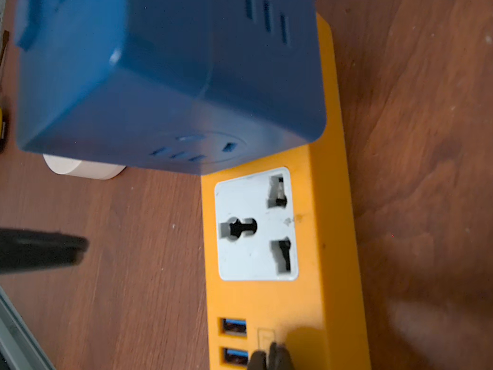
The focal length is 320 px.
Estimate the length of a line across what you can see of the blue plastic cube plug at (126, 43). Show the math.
Actual size ≈ 7.6 cm
Edge pixels: (15, 43), (317, 43)
Apparent size = 317 - 15 = 302 px
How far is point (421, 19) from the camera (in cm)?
10.8
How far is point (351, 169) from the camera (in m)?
0.118
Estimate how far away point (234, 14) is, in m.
0.065
